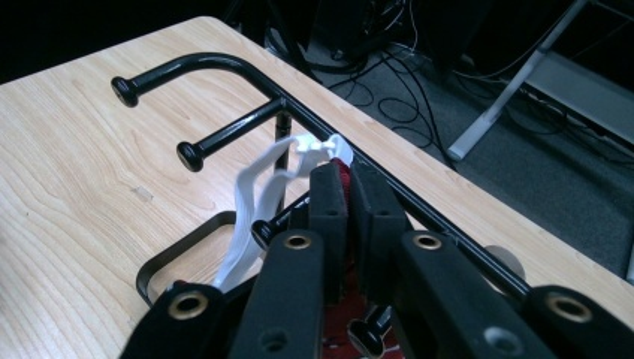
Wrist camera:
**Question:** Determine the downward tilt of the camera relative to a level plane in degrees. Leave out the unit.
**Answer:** 52

